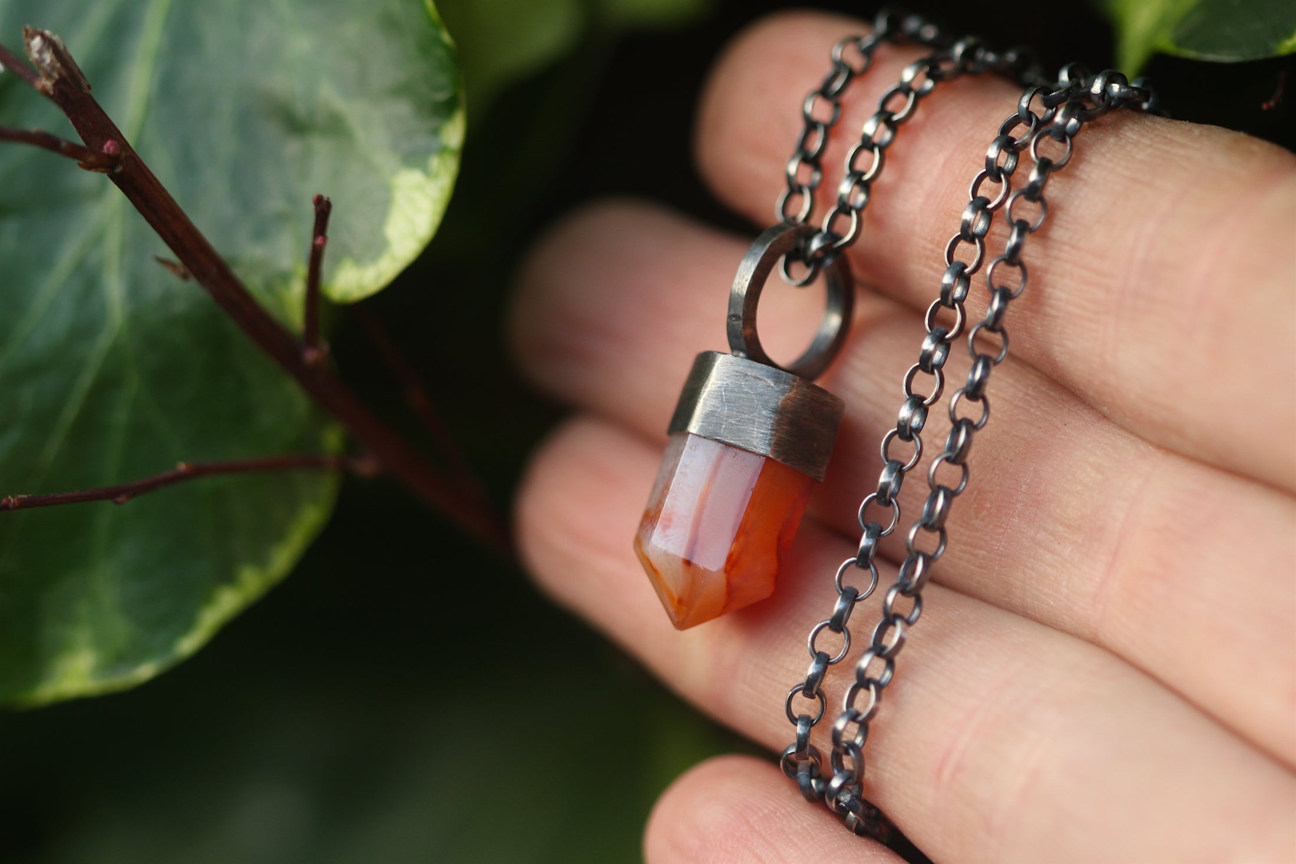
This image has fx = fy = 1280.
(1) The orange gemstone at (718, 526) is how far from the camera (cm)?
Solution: 10.3 centimeters
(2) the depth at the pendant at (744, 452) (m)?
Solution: 0.103 meters
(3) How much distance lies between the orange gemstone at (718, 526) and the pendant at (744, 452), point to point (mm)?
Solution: 6 millimeters
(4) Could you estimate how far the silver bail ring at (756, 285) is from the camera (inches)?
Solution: 4.2 inches
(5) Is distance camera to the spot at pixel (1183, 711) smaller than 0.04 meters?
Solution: no
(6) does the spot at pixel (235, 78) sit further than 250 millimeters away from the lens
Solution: no
